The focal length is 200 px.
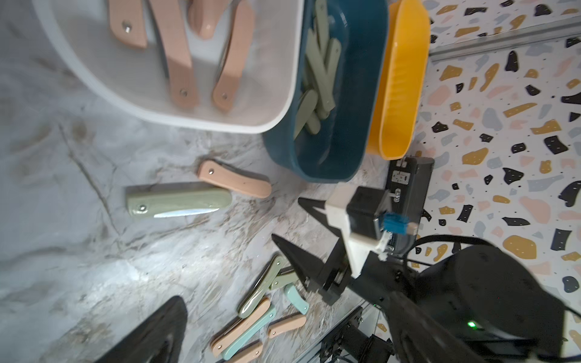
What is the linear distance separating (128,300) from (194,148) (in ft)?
0.50

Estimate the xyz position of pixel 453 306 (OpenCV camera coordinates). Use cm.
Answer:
(11.7, 7.7, 14.3)

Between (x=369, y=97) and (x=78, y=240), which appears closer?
(x=78, y=240)

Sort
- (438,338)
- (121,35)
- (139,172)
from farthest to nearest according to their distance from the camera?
1. (139,172)
2. (121,35)
3. (438,338)

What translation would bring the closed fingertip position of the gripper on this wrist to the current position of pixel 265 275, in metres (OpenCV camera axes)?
(-0.033, 0.073, 0.214)

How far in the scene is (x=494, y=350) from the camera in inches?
5.06

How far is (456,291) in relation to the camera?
14.2 centimetres

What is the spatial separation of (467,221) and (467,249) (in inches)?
23.28

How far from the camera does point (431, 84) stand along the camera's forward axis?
62.4cm

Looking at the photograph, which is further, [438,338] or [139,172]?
[139,172]

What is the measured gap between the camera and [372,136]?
1.135ft

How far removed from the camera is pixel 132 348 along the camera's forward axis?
2.56 inches

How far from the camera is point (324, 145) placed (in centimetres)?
33.6

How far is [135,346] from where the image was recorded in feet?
0.22

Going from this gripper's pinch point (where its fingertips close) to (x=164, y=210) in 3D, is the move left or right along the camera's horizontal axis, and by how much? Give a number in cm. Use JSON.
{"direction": "left", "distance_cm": 11.9}

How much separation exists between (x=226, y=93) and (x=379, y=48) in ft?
0.76

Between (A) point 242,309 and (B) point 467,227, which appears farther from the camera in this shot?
(B) point 467,227

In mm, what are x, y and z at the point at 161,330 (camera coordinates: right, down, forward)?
(-47, 50, 77)

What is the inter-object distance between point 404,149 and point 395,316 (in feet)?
1.36

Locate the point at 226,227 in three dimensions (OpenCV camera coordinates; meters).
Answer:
(-0.074, 0.046, 0.253)

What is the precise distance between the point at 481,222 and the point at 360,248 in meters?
0.64

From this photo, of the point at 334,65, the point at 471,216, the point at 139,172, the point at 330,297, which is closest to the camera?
the point at 139,172

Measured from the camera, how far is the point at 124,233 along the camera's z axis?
0.604ft

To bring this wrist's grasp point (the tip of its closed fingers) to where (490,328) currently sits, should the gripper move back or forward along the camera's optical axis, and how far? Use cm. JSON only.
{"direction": "forward", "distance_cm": 3.4}

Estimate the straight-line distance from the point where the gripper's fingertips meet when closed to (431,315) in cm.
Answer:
13.7

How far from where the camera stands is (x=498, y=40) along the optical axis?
0.50 m

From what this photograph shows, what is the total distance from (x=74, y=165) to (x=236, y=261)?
188 millimetres
